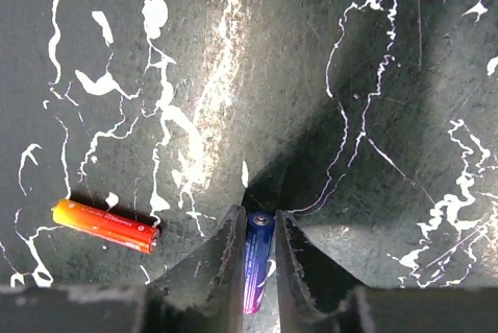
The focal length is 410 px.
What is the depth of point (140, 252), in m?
0.175
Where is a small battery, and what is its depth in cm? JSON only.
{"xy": [137, 236], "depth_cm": 16.1}
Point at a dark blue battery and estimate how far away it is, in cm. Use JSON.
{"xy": [259, 221], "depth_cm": 14.6}
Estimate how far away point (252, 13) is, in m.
0.124
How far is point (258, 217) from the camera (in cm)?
14.7
